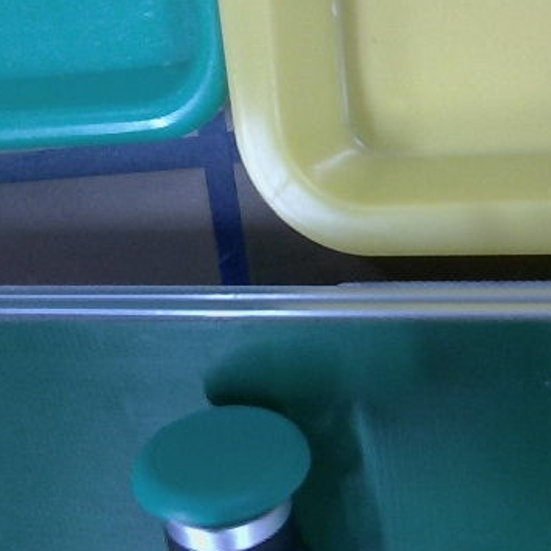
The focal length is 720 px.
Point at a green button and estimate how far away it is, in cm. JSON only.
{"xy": [221, 466], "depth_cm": 16.3}
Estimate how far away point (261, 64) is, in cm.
18.7
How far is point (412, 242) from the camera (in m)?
0.19
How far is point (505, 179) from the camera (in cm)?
19.5
